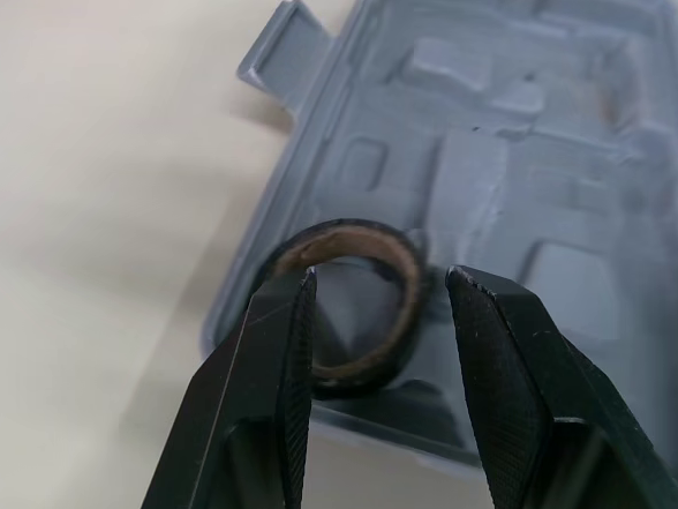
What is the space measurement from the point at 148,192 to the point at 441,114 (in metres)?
0.099

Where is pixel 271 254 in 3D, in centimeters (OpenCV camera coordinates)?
(-1.7, 0.0, 11.5)

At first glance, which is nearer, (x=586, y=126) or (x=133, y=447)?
(x=133, y=447)

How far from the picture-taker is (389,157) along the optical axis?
0.144 m

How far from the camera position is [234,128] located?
0.499ft

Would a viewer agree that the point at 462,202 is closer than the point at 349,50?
Yes

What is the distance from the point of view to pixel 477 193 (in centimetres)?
13.1

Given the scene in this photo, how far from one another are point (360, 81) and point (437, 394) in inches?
4.32

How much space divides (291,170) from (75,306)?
2.66 inches

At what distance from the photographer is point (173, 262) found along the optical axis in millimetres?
125

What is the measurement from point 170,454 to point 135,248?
84 mm

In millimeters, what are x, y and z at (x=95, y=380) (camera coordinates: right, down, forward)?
(-59, 30, 109)

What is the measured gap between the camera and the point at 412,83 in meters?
0.158

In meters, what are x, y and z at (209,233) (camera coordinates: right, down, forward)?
(-0.038, -0.006, 0.131)

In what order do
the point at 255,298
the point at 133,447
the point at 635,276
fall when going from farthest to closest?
the point at 635,276
the point at 133,447
the point at 255,298

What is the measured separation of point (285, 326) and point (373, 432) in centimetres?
3.7

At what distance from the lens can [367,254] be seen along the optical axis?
0.120 meters

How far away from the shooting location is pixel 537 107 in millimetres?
153

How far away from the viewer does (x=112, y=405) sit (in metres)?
0.106

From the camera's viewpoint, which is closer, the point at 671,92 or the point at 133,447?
the point at 133,447

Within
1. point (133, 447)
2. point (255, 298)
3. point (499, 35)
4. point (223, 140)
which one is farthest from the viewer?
point (499, 35)

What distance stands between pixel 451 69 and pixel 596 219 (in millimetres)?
69

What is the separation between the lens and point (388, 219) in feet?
0.427
